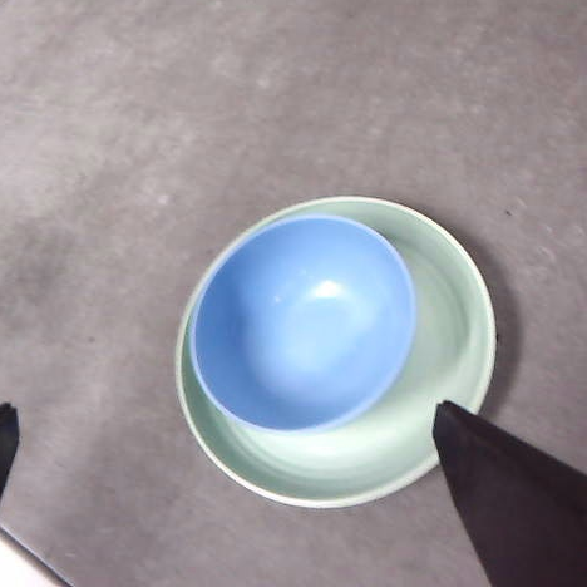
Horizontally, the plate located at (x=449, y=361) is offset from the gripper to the right.
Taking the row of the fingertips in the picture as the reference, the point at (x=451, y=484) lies below it.
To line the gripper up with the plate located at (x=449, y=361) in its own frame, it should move 13cm to the right and 9cm down.
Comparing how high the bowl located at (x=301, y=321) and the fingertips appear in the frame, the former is higher.
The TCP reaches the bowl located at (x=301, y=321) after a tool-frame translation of 5cm to the right, 9cm down and 24cm forward.
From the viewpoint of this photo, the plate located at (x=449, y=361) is 33cm away.
